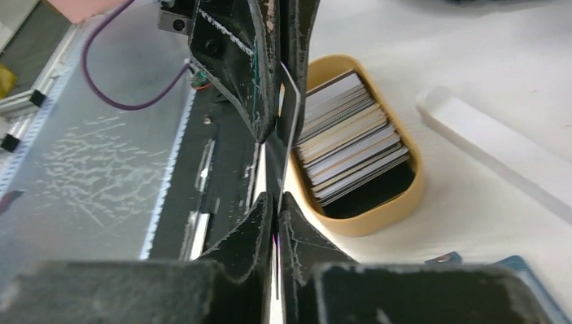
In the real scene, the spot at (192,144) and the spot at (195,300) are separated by 43.2 cm, point to point.
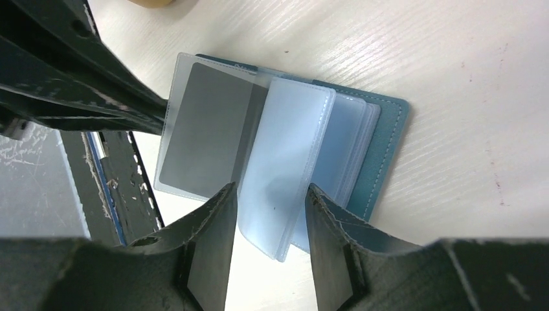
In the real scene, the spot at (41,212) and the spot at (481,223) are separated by 47.5 cm, point to point.
